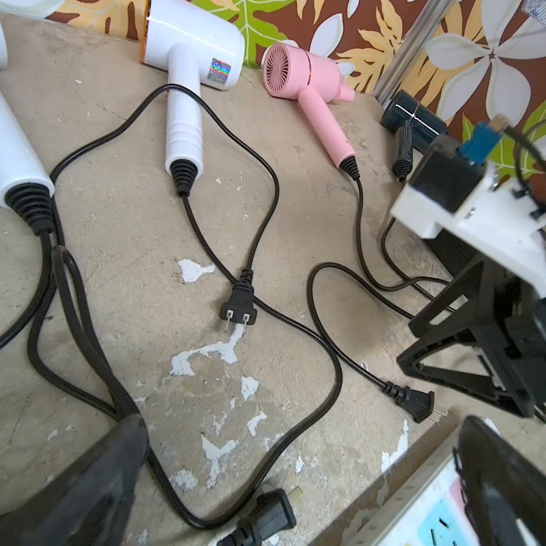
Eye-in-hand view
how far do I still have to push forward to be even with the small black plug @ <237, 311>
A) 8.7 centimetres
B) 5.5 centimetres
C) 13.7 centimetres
C
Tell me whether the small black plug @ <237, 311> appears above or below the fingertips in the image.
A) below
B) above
B
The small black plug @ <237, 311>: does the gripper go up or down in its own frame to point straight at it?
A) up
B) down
B
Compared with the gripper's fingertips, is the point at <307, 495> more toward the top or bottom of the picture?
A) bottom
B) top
A
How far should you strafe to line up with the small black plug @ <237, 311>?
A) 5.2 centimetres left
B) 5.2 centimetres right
A
